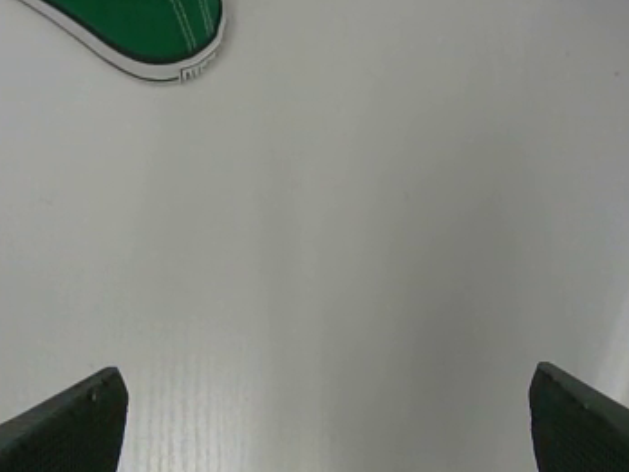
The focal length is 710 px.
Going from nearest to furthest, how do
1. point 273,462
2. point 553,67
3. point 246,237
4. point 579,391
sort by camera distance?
1. point 579,391
2. point 273,462
3. point 246,237
4. point 553,67

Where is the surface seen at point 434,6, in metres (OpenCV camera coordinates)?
(0.067, -0.126, 0.400)

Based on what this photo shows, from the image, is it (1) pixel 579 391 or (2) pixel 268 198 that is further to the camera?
(2) pixel 268 198

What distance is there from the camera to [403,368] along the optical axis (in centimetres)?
35.3

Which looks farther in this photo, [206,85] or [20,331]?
[206,85]

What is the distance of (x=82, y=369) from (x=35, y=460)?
0.255 m

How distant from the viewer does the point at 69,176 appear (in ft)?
1.205

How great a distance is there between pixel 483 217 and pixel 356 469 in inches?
5.72

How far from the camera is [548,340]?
0.360 meters

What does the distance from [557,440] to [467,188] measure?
262mm

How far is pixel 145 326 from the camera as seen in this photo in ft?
1.153

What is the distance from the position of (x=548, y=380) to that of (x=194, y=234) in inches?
10.03

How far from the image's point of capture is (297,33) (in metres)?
0.392

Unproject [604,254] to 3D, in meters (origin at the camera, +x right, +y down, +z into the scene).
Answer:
(0.154, 0.010, 0.372)

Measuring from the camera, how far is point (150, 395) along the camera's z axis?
0.344 metres

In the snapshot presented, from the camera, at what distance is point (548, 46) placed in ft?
1.305

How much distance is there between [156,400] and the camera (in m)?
0.343

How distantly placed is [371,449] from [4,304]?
0.195 m

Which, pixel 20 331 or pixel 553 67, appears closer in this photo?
pixel 20 331

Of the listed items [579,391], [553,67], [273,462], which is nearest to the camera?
[579,391]

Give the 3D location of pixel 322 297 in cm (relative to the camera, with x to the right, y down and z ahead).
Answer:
(0.4, 3.2, 35.9)

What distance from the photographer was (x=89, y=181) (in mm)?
367

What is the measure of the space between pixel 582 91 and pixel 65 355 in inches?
12.08
